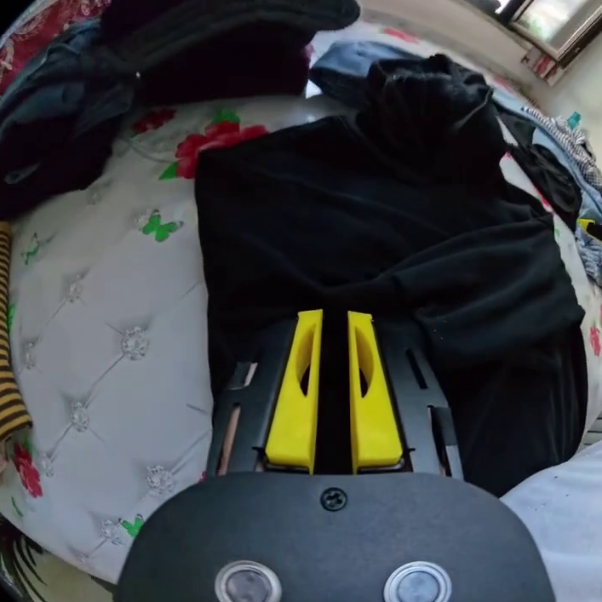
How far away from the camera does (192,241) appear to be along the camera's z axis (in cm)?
23.4

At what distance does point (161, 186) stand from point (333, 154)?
0.212m

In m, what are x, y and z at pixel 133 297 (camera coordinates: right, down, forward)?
(-0.170, -0.005, 0.212)

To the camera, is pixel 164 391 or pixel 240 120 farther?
pixel 240 120

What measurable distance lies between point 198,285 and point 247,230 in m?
0.069

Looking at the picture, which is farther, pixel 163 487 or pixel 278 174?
pixel 278 174

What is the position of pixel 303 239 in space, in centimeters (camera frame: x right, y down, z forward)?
(0.2, -5.8, 22.4)

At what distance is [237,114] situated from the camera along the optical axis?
29.9cm

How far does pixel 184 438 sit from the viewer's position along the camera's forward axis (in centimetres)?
18.0

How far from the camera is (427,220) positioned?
24.2cm

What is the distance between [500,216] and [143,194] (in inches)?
19.19

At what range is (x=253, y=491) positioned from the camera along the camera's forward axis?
4.6cm

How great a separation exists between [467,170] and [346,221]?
8.45 inches

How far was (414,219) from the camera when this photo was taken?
239mm

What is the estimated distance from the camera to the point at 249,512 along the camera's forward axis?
0.138 ft

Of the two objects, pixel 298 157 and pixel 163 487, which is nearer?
pixel 163 487

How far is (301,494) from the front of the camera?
0.045m

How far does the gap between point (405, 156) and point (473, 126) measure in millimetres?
114

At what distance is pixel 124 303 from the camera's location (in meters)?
0.209

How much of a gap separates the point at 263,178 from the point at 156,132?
227mm

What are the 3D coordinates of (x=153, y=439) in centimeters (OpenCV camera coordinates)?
(-14.0, 12.2, 17.6)
